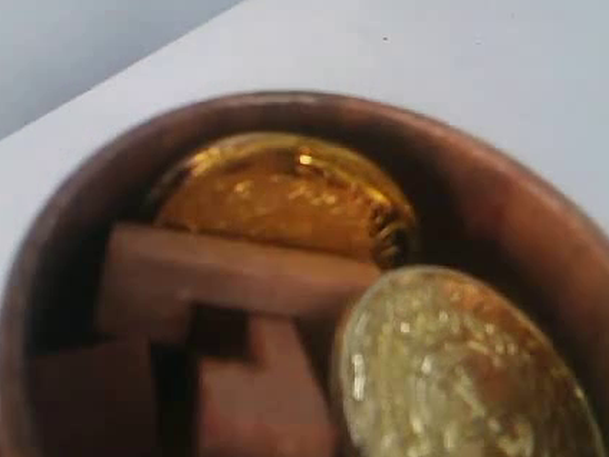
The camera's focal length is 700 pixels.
Prompt: Compared with the surface at (40, 91), is the surface at (559, 164) closer to the camera? (yes/no)
Response: yes

Prompt: Estimate the distance from the camera to the surface at (12, 209). Report lengths in centimeters.
Response: 36.1

Prompt: Estimate the camera's range to the surface at (592, 130). Report lengths in centimeters.
Response: 38.6

Prompt: Give me the direct distance from the surface at (592, 130) to the surface at (424, 52). Report lengths in centimeters.
Response: 10.9

Prompt: what depth is the surface at (395, 97) at
Report lengths in centimeters.
Response: 40.8

Prompt: Tell me how far into the scene the surface at (474, 69) sits, measured from the camera. Report lengths in centimeters.
Response: 42.3

